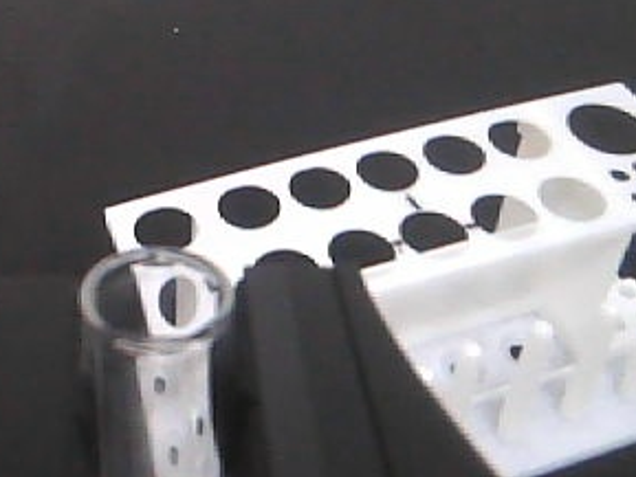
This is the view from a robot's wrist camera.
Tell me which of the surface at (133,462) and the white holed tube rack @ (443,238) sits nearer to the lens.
It's the surface at (133,462).
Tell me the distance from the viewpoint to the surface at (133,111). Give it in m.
It's 0.567 m away.
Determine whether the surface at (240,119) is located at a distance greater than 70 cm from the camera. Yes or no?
No.
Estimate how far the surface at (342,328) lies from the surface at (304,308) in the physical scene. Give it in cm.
Looks like 0.5 cm.
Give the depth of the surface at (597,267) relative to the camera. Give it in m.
Its depth is about 0.422 m.
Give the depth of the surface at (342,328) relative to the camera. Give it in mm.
Depth: 106 mm.
